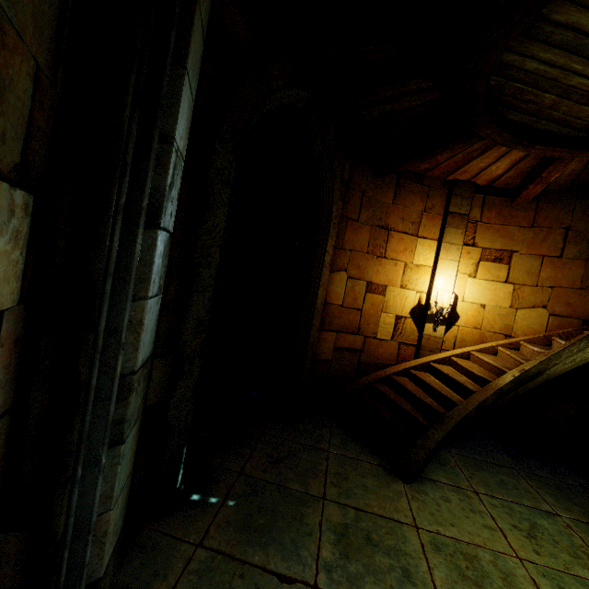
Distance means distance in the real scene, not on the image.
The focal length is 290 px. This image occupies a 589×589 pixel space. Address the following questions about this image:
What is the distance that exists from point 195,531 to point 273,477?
48.7 inches

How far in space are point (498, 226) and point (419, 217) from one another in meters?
1.82

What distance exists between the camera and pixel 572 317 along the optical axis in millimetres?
6230

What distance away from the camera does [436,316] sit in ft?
22.9

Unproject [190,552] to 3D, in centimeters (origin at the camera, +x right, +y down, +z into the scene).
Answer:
(-96, 236, 270)

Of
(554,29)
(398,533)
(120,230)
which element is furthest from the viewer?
(398,533)

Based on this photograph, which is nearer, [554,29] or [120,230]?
[120,230]

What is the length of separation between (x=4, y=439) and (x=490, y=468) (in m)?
6.64

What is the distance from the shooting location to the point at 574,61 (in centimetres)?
308

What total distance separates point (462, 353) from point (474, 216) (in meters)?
3.24

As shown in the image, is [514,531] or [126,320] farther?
[514,531]

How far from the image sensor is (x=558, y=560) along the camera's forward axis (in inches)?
135

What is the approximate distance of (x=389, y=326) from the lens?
712 centimetres

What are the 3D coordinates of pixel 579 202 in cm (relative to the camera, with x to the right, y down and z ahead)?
(610, -196, 630)

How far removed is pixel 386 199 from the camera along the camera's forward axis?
6793 millimetres

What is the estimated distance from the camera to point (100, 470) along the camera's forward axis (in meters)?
1.43

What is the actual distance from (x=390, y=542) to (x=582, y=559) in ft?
7.94

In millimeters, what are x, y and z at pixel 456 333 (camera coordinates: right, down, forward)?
(3888, 942, 7090)

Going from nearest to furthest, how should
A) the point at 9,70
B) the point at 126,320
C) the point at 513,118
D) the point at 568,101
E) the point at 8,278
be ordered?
1. the point at 9,70
2. the point at 8,278
3. the point at 126,320
4. the point at 568,101
5. the point at 513,118

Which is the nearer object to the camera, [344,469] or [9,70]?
[9,70]

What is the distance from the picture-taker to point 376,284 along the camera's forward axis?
695 centimetres

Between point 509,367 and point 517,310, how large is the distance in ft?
7.11

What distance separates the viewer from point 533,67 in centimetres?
324
